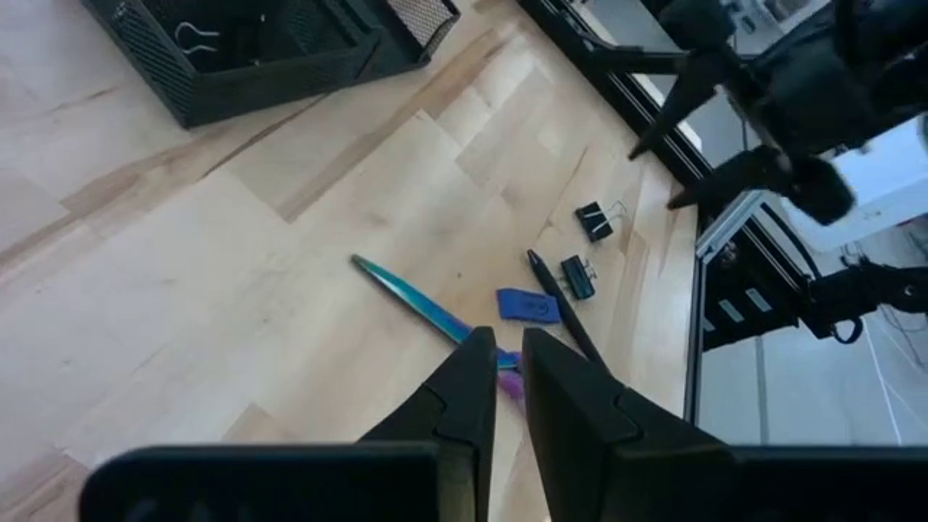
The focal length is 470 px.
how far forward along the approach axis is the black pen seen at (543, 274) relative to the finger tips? 225 mm.
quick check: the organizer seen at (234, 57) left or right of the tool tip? Left.
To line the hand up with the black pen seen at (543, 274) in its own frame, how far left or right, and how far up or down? Right 44 mm, down 69 mm.
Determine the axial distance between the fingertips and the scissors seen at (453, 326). 152 mm.
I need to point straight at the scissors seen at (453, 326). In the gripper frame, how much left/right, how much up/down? Left 19 mm, down 73 mm.
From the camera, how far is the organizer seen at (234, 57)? 263 mm.
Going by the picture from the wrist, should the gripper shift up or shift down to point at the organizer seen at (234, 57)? Up.
